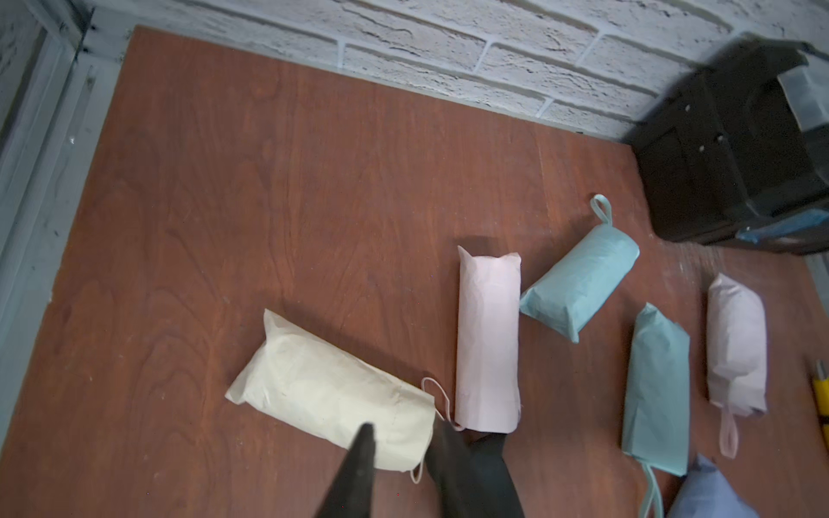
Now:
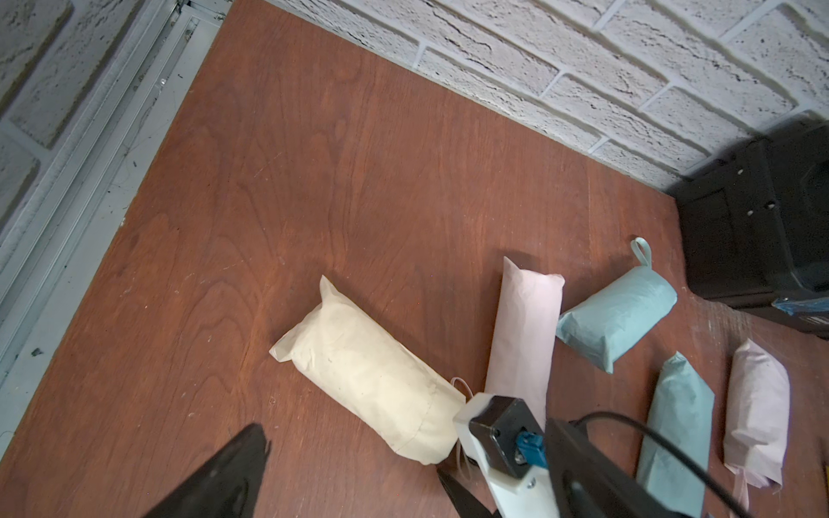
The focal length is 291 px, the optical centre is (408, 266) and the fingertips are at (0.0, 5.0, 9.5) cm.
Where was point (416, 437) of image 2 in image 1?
[385, 449]
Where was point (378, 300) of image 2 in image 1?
[334, 318]
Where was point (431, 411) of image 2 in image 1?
[397, 420]
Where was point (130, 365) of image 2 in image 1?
[85, 441]
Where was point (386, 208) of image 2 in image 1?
[329, 222]
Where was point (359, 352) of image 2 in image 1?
[312, 379]
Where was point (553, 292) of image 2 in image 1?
[509, 273]
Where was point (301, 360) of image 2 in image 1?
[255, 400]
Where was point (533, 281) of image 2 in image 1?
[487, 267]
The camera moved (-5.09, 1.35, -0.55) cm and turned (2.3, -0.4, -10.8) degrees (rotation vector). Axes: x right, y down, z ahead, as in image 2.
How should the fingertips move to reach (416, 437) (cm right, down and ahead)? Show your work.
Same point in image 1: (385, 449)
Lens distortion: small
Corrected for the turn = (385, 449) rotated by (-2.3, 0.4, 10.8) degrees = (351, 458)
Parallax in x = 351 - 416 = -65 px
Pixels from centre = 351 - 408 = -57 px
Depth = (focal length * move right - pixels from centre * move ahead) / parallax = (291 * (-5.09) - (-57) * (-0.55)) / (-65) = (-1481.19 - 31.35) / (-65) = -1512.54 / (-65) = 23.3 cm
Right of the camera ≈ 0.6 cm
Down from the camera ≈ 12.8 cm
From the fingertips = (right, down, depth) - fingertips = (0.6, 12.8, 23.3) - (0.0, 5.0, 9.5) = (0.6, 7.8, 13.8) cm
Would the fingertips close on that exact spot? no
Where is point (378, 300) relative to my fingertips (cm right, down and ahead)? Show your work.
Same point in image 1: (334, 318)
Lens distortion: small
Corrected for the turn = (334, 318) rotated by (-2.3, 0.4, 10.8) degrees = (326, 315)
Parallax in x = 326 - 378 = -52 px
Pixels from centre = 326 - 408 = -82 px
Depth = (focal length * move right - pixels from centre * move ahead) / parallax = (291 * (-5.09) - (-82) * (-0.55)) / (-52) = (-1481.19 - 45.1) / (-52) = -1526.29 / (-52) = 29.4 cm
Right of the camera ≈ -3.0 cm
Down from the camera ≈ 3.2 cm
From the fingertips = (right, down, depth) - fingertips = (-3.0, 3.2, 29.4) - (0.0, 5.0, 9.5) = (-3.0, -1.8, 19.9) cm
Would the fingertips close on that exact spot? no
